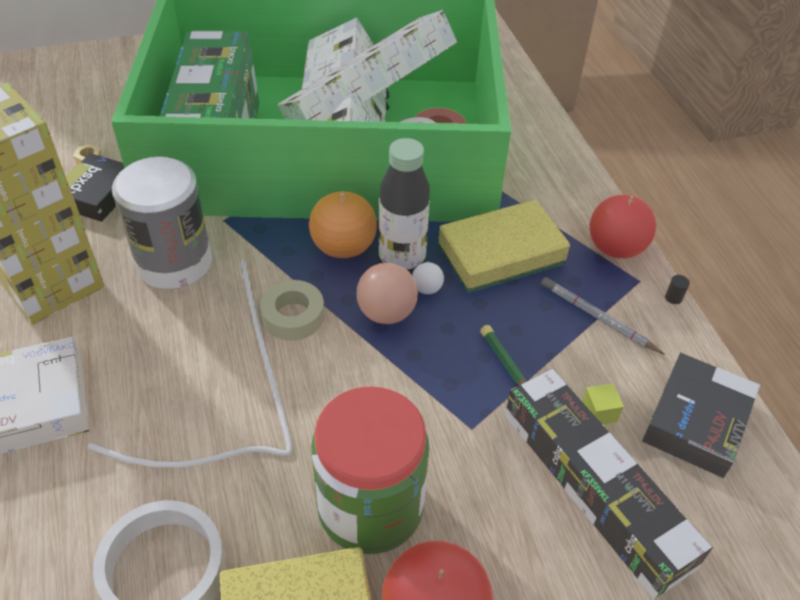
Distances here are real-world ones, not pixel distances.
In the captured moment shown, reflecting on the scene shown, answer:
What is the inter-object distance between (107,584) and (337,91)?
515mm

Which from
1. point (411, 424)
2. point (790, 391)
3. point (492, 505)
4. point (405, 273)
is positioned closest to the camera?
point (411, 424)

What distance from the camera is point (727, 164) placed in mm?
2408

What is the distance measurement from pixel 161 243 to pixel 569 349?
38.9 cm

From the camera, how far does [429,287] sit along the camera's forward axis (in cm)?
80.3

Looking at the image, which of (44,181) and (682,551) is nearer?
(682,551)

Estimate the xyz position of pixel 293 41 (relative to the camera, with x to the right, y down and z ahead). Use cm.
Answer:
(-12.8, -31.1, 101.0)

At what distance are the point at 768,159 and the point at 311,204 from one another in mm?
1963

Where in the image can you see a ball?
[428, 278]

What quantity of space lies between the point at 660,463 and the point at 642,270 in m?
0.22

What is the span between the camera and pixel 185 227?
2.514ft

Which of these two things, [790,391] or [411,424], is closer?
[411,424]

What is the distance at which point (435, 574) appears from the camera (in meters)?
0.56

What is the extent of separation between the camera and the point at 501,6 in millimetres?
2204

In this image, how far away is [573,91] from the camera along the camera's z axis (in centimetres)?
249.3

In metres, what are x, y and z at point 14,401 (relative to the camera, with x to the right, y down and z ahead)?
(-0.319, 0.084, 0.695)

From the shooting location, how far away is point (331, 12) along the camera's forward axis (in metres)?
0.98

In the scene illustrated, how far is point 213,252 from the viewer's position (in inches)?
33.54
